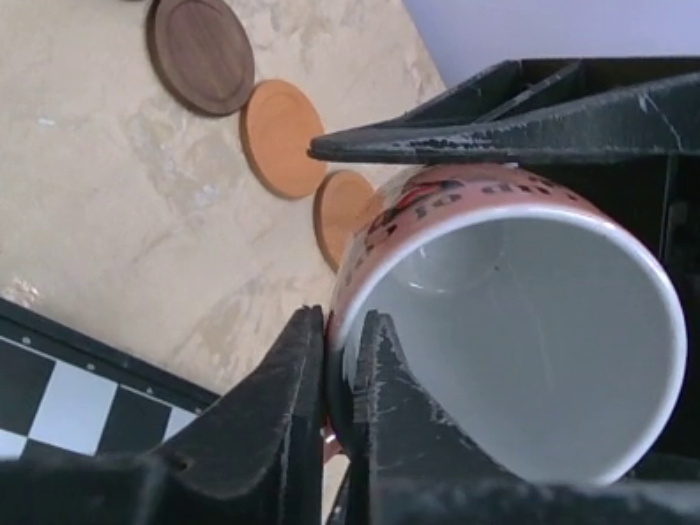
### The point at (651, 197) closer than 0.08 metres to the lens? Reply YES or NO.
NO.

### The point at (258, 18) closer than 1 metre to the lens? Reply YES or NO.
YES.

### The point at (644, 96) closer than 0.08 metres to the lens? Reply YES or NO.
NO.

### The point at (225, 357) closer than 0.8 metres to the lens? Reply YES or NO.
YES.

